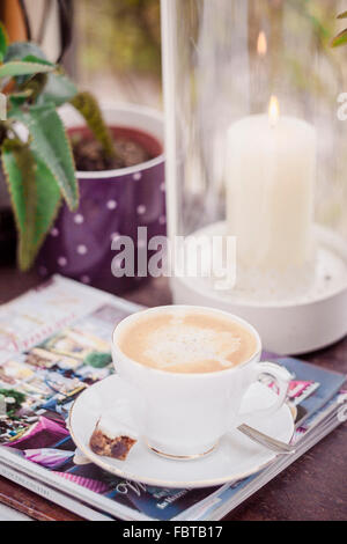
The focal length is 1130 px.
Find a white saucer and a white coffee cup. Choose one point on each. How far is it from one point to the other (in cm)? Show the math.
White saucer: at (170, 470), depth ≈ 74.1 cm
White coffee cup: at (191, 396), depth ≈ 71.8 cm
Gap across the image ≈ 5.3 cm
Depth gap = 74.1 - 71.8 = 2.3 cm
Distance = √(gap across the image² + depth gap²) = √(5.3² + 2.3²) = 5.8 cm
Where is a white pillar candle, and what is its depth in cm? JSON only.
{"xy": [270, 190], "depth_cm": 88.9}
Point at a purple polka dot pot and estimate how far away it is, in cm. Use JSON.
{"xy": [111, 208], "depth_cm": 98.7}
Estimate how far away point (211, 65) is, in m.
0.99
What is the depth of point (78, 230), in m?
1.00
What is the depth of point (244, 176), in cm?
89.5
